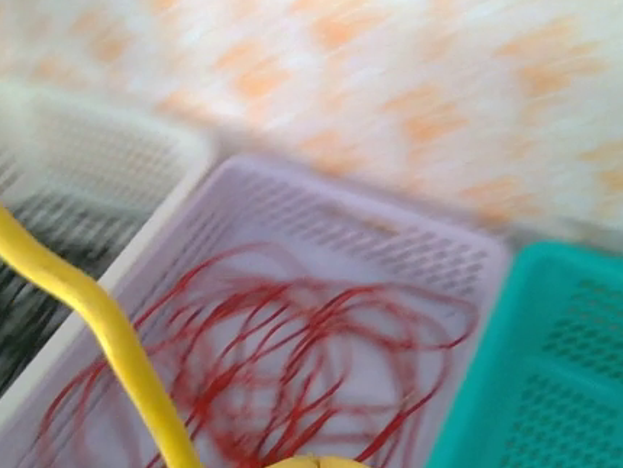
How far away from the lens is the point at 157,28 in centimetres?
46.7

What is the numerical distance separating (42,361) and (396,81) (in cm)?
30.2

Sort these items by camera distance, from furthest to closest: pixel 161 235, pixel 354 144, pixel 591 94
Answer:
pixel 354 144, pixel 161 235, pixel 591 94

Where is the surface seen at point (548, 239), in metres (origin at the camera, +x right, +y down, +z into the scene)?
(0.191, 0.005, 0.452)

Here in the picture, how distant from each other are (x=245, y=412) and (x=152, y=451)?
7.3 cm

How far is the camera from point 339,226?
49.9cm

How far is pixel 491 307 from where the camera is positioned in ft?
1.358

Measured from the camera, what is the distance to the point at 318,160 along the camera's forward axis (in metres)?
0.495

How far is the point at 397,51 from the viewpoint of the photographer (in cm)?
39.4

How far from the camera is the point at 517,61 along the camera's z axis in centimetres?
36.4

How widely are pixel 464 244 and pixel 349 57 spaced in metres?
0.168

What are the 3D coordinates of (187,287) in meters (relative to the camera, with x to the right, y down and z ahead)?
(-0.108, 0.047, 0.492)

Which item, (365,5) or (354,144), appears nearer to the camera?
(365,5)

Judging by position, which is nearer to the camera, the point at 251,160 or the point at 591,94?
the point at 591,94

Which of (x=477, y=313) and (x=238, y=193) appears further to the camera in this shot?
(x=238, y=193)

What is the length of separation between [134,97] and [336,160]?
0.663 ft

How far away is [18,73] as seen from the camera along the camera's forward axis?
57.9cm

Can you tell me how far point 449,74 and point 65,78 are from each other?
371 mm

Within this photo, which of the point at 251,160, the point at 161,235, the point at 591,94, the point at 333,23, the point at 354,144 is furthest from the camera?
the point at 251,160

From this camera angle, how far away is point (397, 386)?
440mm

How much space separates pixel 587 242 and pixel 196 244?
1.041ft

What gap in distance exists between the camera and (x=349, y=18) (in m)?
0.392

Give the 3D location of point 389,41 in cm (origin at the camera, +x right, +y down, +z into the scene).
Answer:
(5.3, -13.0, 39.2)
